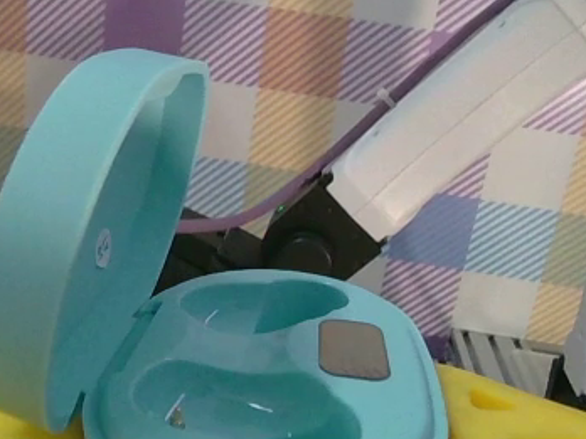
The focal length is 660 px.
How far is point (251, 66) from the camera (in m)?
0.723
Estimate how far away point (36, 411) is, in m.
0.062
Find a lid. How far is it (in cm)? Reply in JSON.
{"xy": [79, 239], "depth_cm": 5.8}
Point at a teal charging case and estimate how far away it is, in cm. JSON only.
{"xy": [265, 424], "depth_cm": 7.3}
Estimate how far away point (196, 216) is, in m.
0.448
